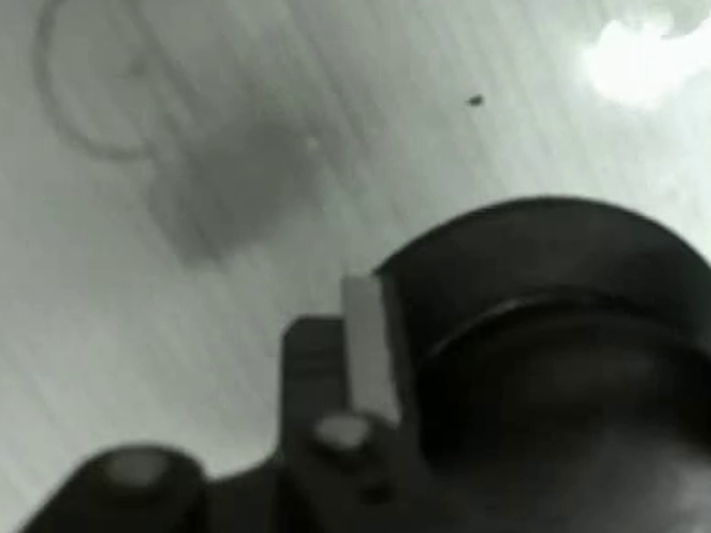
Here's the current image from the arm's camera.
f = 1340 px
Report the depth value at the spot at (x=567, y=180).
0.228 metres
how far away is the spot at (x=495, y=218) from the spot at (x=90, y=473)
0.071 metres
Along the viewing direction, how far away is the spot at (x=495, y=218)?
0.171 metres
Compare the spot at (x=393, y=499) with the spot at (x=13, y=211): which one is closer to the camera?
the spot at (x=393, y=499)
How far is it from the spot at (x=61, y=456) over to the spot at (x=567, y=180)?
0.097 metres
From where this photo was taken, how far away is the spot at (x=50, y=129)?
0.202 metres
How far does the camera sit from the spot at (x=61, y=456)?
0.226 metres
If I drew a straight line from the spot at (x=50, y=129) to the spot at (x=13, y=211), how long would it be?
0.015 metres
